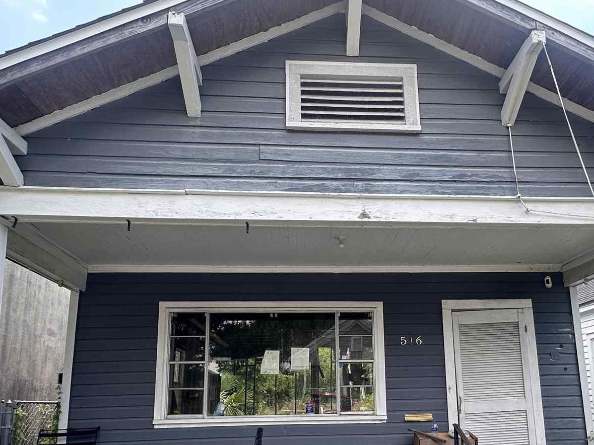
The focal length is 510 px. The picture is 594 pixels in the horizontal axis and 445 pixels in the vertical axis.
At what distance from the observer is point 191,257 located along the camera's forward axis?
534 cm

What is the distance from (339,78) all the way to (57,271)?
320cm

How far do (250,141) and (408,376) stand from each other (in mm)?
3162

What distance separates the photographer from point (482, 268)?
18.8ft

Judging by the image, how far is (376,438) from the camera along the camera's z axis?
17.1 ft

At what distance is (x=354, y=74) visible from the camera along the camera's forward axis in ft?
13.8

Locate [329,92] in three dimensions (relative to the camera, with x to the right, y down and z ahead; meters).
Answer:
(0.26, -1.01, 4.18)

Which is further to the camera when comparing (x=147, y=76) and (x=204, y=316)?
(x=204, y=316)

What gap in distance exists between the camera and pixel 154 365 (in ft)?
17.6

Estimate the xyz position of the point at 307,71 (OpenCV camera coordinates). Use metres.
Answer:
(0.09, -1.17, 4.17)

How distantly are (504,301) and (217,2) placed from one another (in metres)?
4.24

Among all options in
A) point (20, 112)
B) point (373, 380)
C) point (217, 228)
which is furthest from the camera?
point (373, 380)

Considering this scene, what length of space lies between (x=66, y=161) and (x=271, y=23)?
1868mm

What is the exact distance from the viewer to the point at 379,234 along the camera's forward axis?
4.60 meters

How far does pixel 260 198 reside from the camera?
367 centimetres

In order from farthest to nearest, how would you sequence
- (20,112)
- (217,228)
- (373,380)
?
(373,380), (217,228), (20,112)

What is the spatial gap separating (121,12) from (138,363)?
134 inches

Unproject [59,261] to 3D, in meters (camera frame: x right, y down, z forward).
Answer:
(-2.28, 0.39, 5.01)

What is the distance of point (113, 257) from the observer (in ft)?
17.6

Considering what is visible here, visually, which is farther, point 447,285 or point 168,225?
point 447,285

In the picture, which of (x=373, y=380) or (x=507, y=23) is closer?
(x=507, y=23)

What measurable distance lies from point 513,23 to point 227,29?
206 centimetres

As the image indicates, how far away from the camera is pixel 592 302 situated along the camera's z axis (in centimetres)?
862
